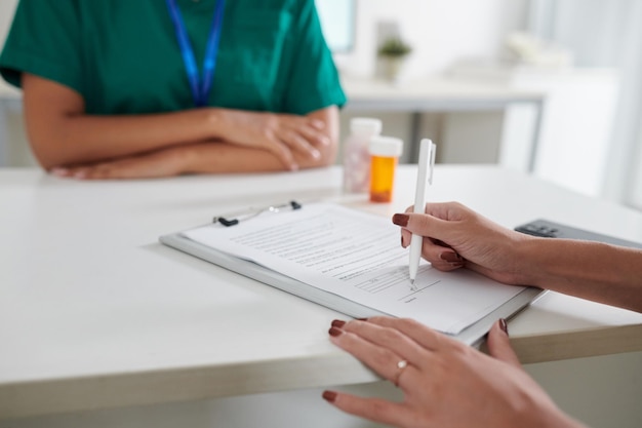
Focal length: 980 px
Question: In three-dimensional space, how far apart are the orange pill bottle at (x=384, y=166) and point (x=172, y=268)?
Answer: 0.309 m

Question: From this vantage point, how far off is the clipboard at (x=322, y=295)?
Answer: 0.814 m

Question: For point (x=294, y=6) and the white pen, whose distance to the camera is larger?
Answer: Point (x=294, y=6)

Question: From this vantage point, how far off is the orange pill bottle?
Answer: 1.076 m

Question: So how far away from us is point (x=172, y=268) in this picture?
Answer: 0.864 m

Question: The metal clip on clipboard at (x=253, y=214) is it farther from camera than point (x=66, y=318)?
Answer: Yes

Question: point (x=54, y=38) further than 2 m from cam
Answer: No

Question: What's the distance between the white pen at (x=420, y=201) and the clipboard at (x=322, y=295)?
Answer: 0.121 m

